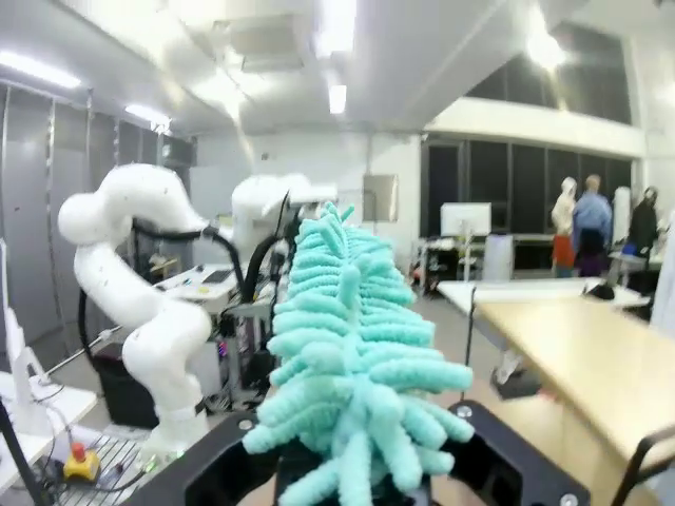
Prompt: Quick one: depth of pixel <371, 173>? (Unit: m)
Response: It's about 6.08 meters away.

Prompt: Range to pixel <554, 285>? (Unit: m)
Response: Maybe 2.07 meters.

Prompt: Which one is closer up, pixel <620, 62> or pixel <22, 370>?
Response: Pixel <22, 370>, by the look of it.

